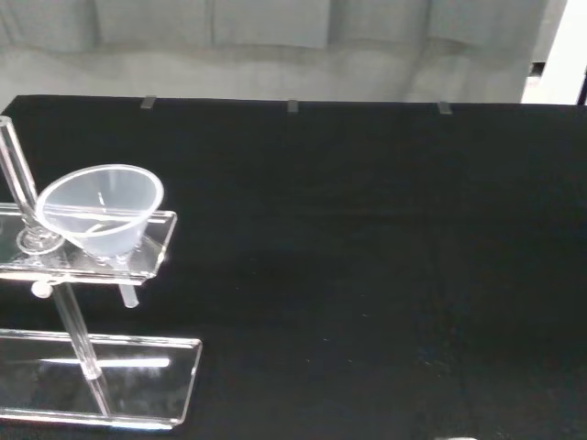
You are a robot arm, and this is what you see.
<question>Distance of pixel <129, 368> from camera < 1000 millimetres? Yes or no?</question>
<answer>Yes</answer>
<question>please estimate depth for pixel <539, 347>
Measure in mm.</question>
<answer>585 millimetres</answer>
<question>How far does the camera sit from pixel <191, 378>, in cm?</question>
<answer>54.6 centimetres</answer>
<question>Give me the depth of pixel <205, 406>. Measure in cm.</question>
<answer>52.5 centimetres</answer>
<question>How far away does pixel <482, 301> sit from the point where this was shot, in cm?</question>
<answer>63.5 centimetres</answer>
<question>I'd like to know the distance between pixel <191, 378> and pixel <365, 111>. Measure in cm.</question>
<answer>59.6 centimetres</answer>
